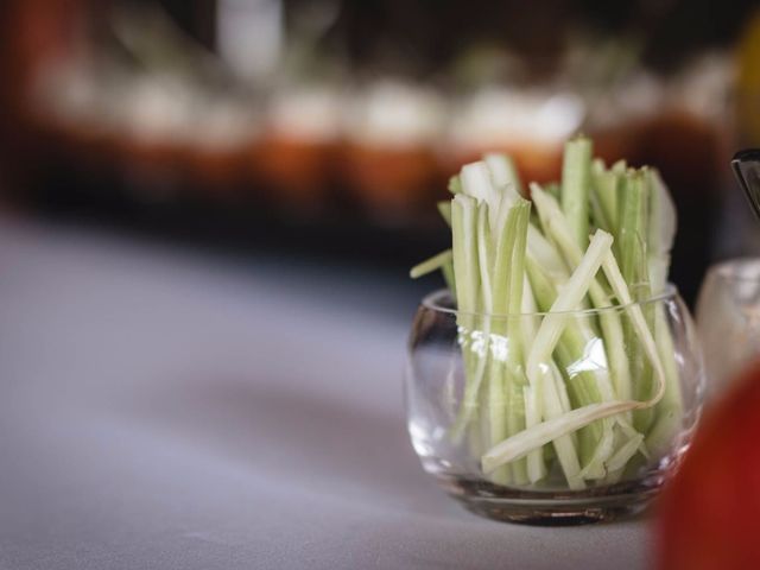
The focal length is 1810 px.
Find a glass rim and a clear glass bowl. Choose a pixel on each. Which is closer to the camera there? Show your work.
Glass rim: pixel (442, 292), depth ≈ 53.6 cm
Clear glass bowl: pixel (555, 384), depth ≈ 47.6 cm
Depths: 47.6 < 53.6
Closer to the camera: clear glass bowl
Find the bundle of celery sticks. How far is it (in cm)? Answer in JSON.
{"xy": [561, 320], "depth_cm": 47.6}
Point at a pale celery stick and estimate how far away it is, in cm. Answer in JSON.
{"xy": [515, 334], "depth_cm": 48.1}
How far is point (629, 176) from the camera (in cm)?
49.9
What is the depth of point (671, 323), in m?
0.492
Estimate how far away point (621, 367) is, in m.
0.476
